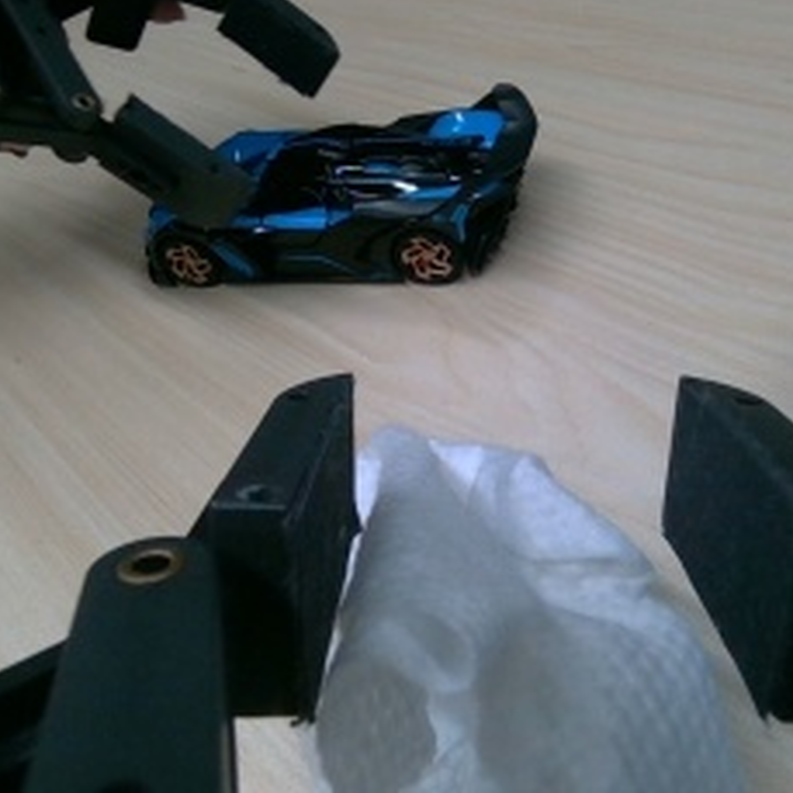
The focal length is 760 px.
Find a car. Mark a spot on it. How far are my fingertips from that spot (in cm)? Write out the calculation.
Where the fingertips would meet: pixel (498, 421), depth ≈ 11.2 cm
Car: pixel (382, 206), depth ≈ 23.6 cm
Ahead = object depth - fingertip depth = 23.6 - 11.2 = 12.4 cm
Right of the fingertips ≈ -2.6 cm
Down from the fingertips ≈ -6.0 cm
Straight-line distance = √(ahead² + right² + down²) = √(12.4² + (-2.6)² + (-6.0)²) = 14.0 cm
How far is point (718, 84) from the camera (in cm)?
29.3
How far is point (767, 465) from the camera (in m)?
0.079
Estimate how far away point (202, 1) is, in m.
0.252
